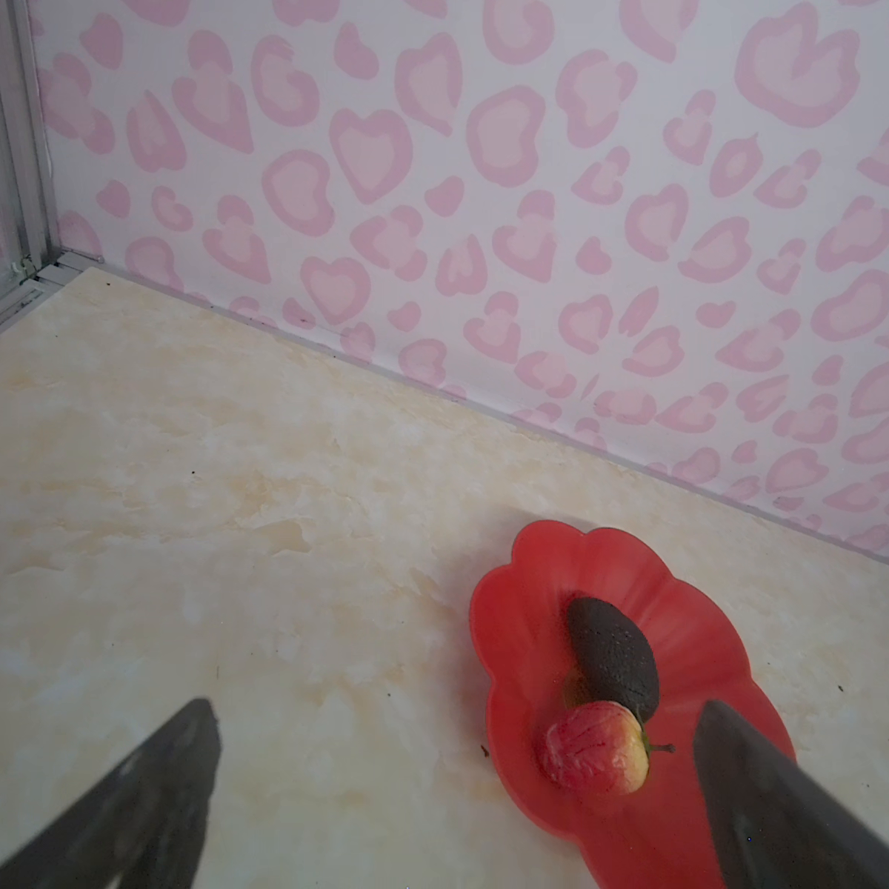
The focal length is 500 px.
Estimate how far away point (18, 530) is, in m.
0.313
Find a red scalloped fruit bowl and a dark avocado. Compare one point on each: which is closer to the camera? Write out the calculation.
Red scalloped fruit bowl: pixel (640, 835), depth ≈ 32.2 cm
Dark avocado: pixel (615, 661), depth ≈ 35.9 cm
Depths: 32.2 < 35.9
Answer: red scalloped fruit bowl
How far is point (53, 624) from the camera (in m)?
0.288
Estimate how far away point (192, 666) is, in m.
0.300
